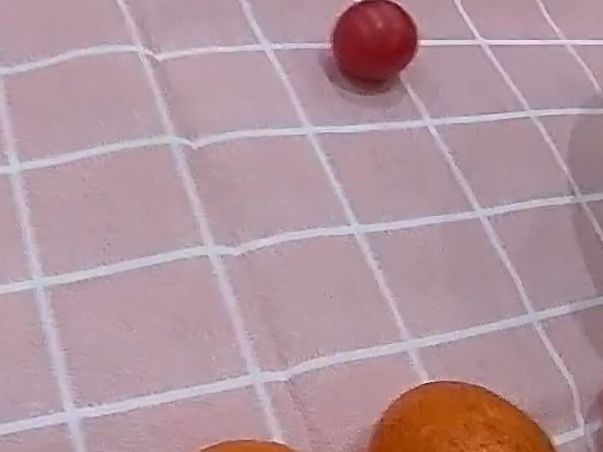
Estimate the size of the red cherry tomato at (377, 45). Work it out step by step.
Actual size ≈ 2.7 cm
Edge pixels: (343, 11), (402, 69)
Size in the image = √((402 − 343)² + (69 − 11)²) = 83 px
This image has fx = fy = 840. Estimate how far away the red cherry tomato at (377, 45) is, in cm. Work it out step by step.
Depth = focal length × actual size / size in the image = 840 × 2.7 / 83 = 27.3 cm
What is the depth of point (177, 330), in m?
0.21
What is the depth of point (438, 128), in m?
0.27
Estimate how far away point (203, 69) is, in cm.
26.3
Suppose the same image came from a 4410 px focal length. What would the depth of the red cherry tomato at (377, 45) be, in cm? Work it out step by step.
Depth = focal length × actual size / size in the image = 4410 × 2.7 / 83 = 143.5 cm
